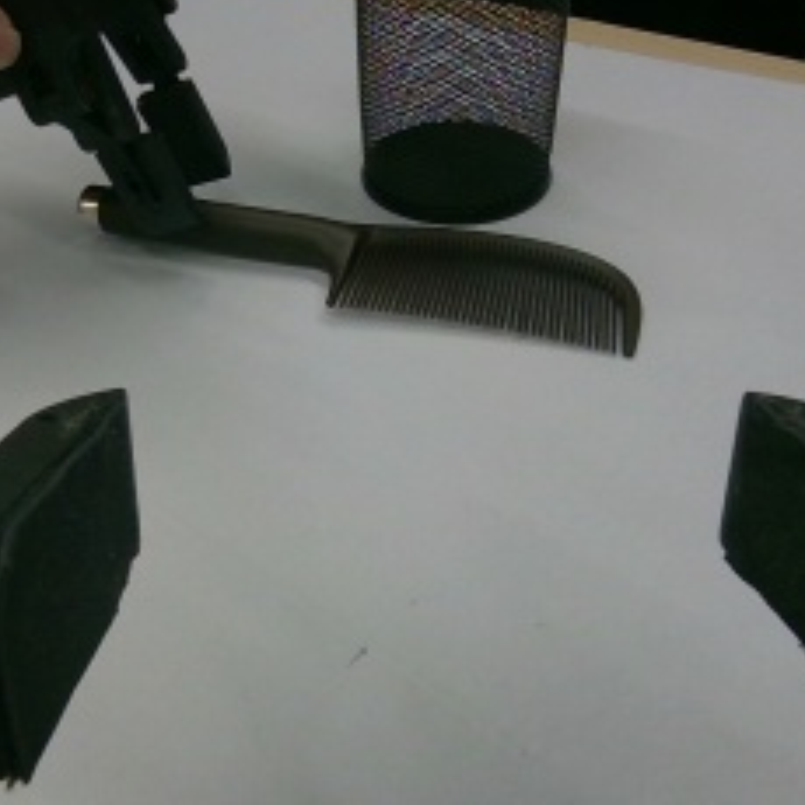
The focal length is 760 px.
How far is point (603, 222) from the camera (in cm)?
30.7
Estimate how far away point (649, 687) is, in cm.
17.1
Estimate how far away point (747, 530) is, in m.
0.092
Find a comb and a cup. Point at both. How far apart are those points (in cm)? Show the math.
Comb: at (474, 278), depth ≈ 27.5 cm
Cup: at (460, 22), depth ≈ 25.5 cm
Gap in the image plane ≈ 8.4 cm
Depth gap = 27.5 - 25.5 = 2.0 cm
Distance = √(gap in the image plane² + depth gap²) = √(8.4² + 2.0²) = 8.6 cm
